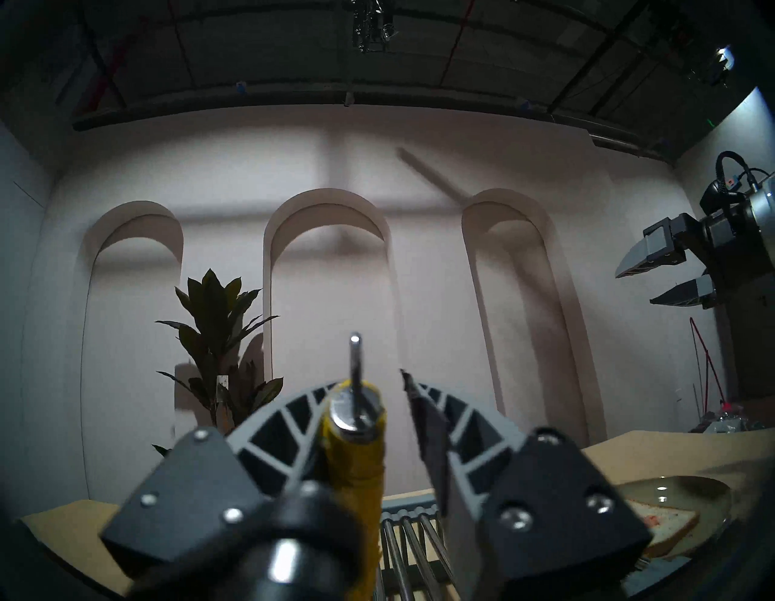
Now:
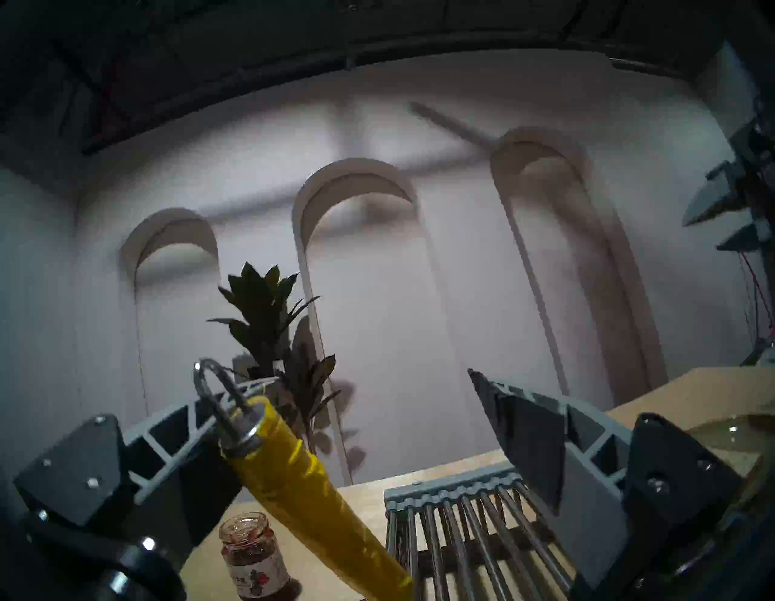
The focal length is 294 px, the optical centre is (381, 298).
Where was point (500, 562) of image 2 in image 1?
[417, 593]
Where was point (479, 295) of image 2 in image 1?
[434, 339]
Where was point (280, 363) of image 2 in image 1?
[224, 378]
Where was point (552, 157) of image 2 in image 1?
[520, 221]
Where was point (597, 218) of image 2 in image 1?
[554, 283]
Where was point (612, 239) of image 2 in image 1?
[565, 303]
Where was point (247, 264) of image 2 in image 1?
[210, 271]
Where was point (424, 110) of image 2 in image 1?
[410, 158]
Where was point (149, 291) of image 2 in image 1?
[105, 280]
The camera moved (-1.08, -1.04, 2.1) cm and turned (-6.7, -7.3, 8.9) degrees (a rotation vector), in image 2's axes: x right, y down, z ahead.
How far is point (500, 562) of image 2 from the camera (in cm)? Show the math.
In image 1: (417, 593)
Lens distortion: too large to triangulate
Depth: about 23.9 cm
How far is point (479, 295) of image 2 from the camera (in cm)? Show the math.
In image 1: (434, 339)
Lens distortion: small
Without the rotation = (434, 339) rotated by (6.7, 7.3, -8.9) degrees = (476, 293)
Parallax in x = 476 - 479 = -3 px, too small to triangulate
Depth: about 168.1 cm
